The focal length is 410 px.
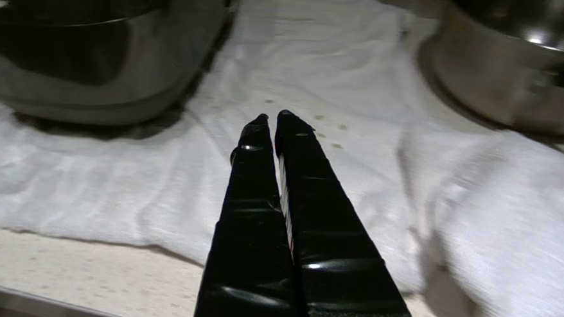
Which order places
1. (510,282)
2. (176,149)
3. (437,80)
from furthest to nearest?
(437,80), (176,149), (510,282)

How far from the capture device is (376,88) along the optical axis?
526mm

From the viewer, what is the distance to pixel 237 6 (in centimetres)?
64.0

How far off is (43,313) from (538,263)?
38.8 cm

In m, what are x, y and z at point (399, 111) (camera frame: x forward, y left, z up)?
(0.498, -0.135, 0.056)

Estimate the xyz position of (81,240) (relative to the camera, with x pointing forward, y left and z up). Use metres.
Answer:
(0.357, 0.181, -0.074)

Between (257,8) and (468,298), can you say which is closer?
(468,298)

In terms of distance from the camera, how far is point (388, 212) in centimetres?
37.4

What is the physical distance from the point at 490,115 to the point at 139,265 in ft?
1.346

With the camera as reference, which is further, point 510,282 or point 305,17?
point 305,17

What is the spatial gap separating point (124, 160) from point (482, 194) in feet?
1.065

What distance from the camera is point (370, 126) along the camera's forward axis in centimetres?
47.3

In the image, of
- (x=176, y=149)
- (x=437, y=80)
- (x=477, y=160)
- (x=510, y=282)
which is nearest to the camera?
(x=510, y=282)

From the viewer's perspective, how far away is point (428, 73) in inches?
22.02

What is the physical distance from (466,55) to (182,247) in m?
0.367

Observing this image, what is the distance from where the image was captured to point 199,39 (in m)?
0.449

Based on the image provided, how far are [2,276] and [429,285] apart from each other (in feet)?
1.161

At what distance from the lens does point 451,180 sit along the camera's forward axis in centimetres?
37.5

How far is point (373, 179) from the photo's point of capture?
0.407 metres

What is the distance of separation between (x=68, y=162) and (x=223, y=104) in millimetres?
180

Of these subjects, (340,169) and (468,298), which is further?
(340,169)

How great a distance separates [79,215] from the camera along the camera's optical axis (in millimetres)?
366

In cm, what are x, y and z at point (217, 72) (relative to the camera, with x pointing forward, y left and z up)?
(52.0, 8.4, 10.9)
